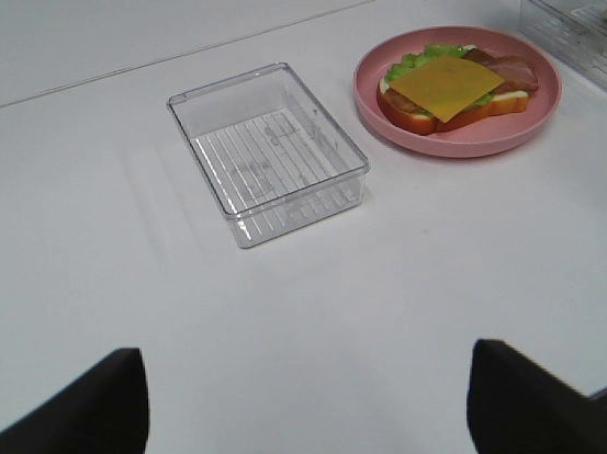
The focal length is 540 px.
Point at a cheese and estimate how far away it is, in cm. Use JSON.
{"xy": [446, 84], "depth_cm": 55.7}
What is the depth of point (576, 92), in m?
0.59
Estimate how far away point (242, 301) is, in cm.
43.8
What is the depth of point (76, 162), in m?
0.57
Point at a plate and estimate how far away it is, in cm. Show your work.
Pixel: (490, 136)
Opposite edges: (355, 92), (560, 92)
Size in the image = 560 - 355 = 205 px
True size: about 20.5 cm
Depth = focal length * true size / size in the image = 540 * 20.5 / 205 = 54.0 cm
